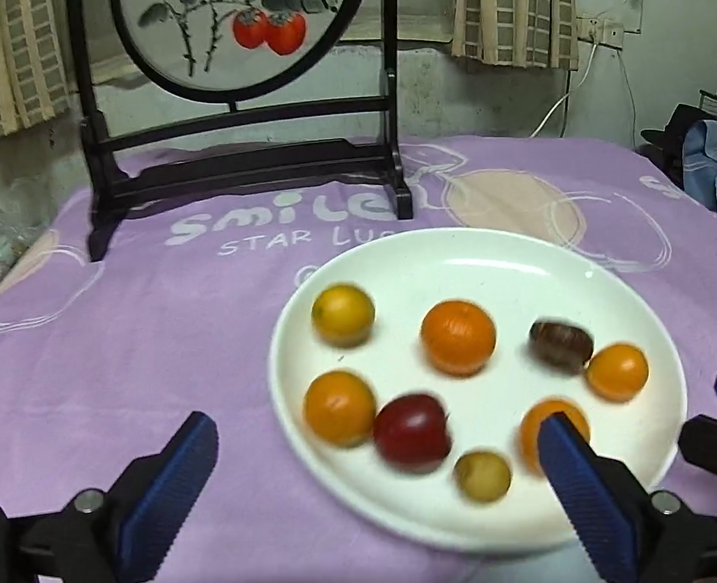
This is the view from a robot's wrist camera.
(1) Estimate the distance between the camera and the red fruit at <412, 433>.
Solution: The red fruit at <412, 433> lies at roughly 17.7 centimeters from the camera.
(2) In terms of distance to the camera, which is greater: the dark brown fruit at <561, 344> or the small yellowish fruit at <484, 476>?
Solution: Between the dark brown fruit at <561, 344> and the small yellowish fruit at <484, 476>, the object deeper in the scene is the dark brown fruit.
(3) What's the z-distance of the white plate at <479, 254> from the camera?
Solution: Seen from the camera, the white plate at <479, 254> lies at a depth of 32.4 centimeters.
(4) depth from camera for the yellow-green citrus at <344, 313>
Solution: Along the camera's viewing axis, the yellow-green citrus at <344, 313> is 24.9 centimeters out.
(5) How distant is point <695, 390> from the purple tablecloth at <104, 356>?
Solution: Measured point to point, the purple tablecloth at <104, 356> and point <695, 390> are 42.5 centimeters apart.
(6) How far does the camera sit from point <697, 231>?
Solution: The depth of point <697, 231> is 37.2 centimeters.
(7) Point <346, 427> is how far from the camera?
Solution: Seen from the camera, point <346, 427> lies at a depth of 19.1 centimeters.
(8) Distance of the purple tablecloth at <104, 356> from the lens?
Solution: The distance from the camera to the purple tablecloth at <104, 356> is 26.4 centimeters.
